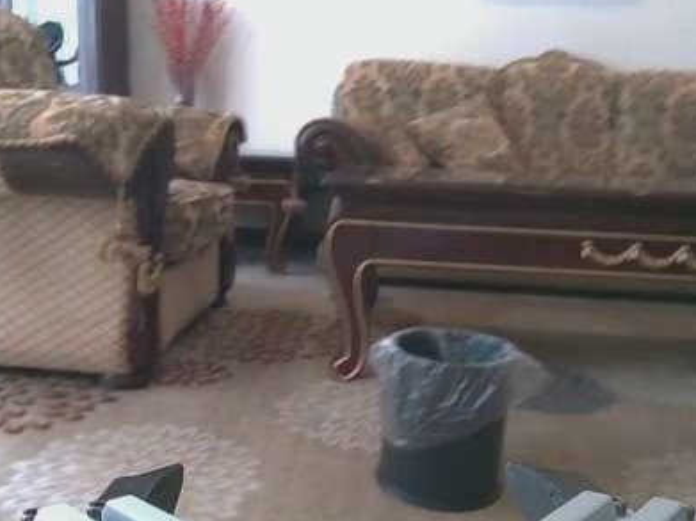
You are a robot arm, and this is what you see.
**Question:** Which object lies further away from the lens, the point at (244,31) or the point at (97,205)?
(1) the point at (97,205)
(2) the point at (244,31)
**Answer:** 2

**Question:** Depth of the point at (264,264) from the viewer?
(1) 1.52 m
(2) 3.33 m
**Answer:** 2

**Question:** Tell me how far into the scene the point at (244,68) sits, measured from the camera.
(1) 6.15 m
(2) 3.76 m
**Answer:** 2

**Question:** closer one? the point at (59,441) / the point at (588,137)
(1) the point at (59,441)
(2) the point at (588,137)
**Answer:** 1

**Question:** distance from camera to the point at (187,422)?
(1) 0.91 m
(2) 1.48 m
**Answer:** 2

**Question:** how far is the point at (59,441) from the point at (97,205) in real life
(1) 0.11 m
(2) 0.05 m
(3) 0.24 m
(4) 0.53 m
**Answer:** 4

